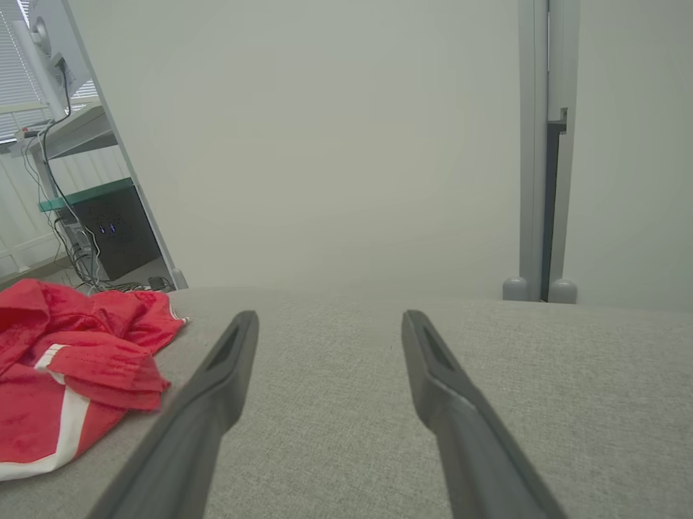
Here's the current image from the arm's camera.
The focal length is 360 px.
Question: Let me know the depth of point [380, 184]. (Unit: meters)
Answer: That's 0.684 m.

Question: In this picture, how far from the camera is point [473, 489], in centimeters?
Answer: The camera is 5.9 cm from point [473, 489].

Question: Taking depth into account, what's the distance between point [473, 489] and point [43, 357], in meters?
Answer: About 0.307 m.

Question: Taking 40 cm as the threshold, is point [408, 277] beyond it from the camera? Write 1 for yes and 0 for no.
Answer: 1

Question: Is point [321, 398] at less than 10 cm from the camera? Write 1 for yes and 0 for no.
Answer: 0

